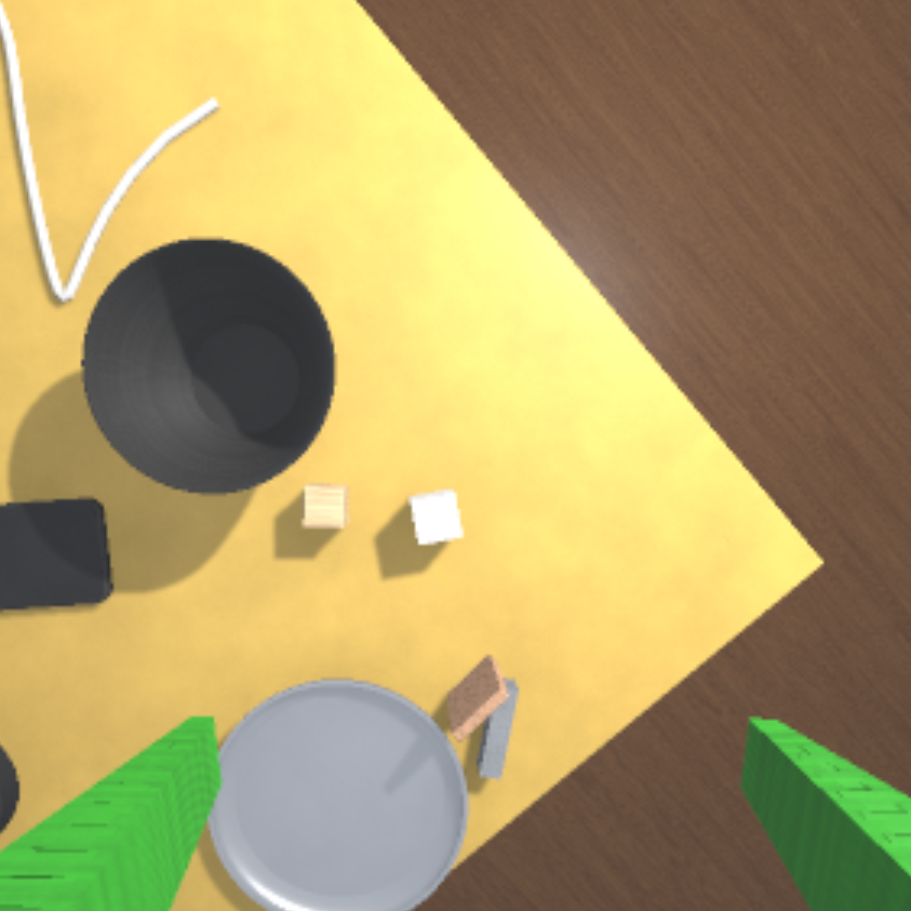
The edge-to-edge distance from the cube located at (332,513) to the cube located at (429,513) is 1.7 inches.
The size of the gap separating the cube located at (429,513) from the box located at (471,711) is 3.5 inches.
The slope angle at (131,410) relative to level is 65 deg.
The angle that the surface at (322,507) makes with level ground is 0 deg.
